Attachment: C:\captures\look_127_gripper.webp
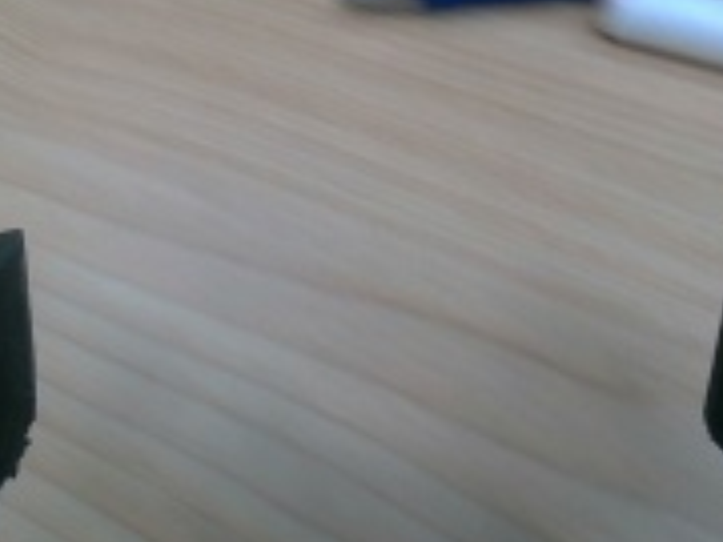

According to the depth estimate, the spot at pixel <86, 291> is 14.5 cm from the camera.
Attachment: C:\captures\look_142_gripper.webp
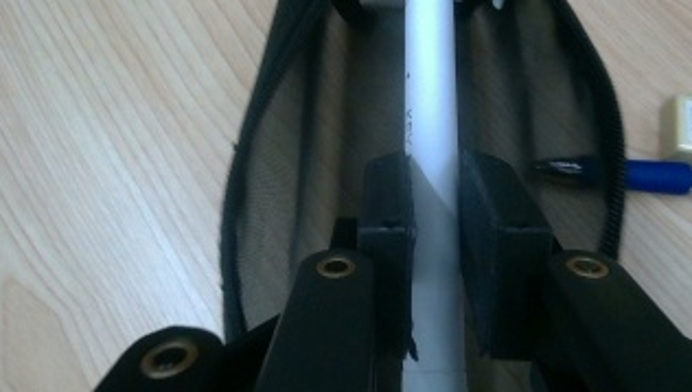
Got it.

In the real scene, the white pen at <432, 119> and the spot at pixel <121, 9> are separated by 16.3 cm, point to point.
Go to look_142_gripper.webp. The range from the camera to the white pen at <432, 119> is 11.3 cm.
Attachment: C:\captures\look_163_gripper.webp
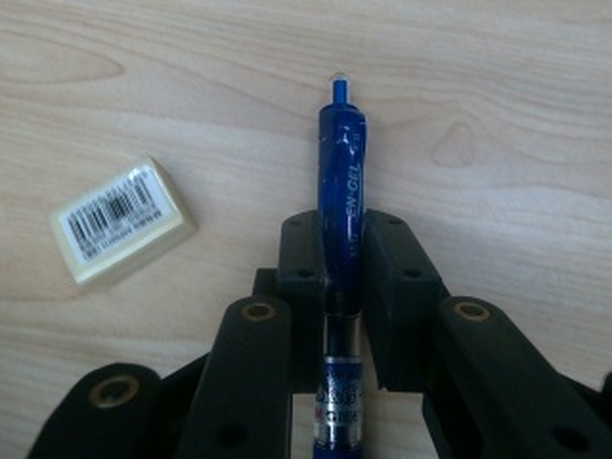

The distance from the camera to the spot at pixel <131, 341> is 11.3 cm.
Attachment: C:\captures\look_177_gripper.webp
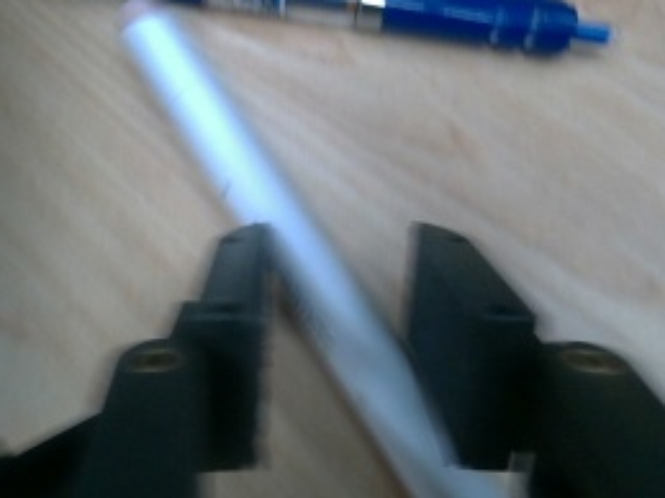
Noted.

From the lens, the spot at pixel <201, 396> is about 6.4 cm away.
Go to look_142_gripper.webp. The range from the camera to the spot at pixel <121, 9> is 20.9 cm.
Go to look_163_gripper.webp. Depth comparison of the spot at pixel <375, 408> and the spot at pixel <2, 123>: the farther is the spot at pixel <2, 123>.
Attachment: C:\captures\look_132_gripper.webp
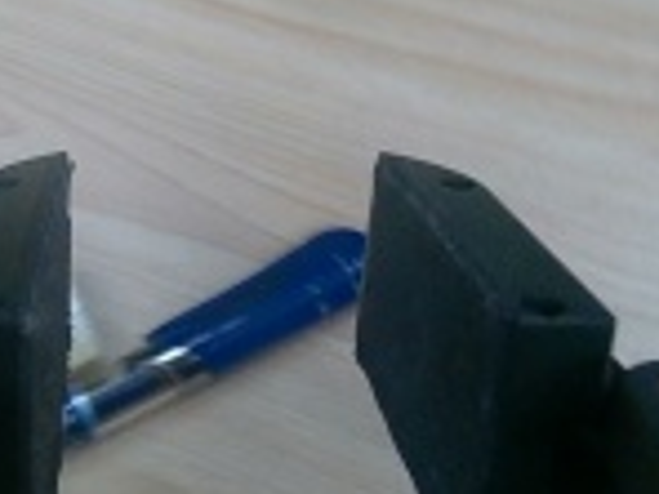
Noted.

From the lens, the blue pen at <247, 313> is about 19.2 cm away.
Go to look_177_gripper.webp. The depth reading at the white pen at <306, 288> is 10.9 cm.
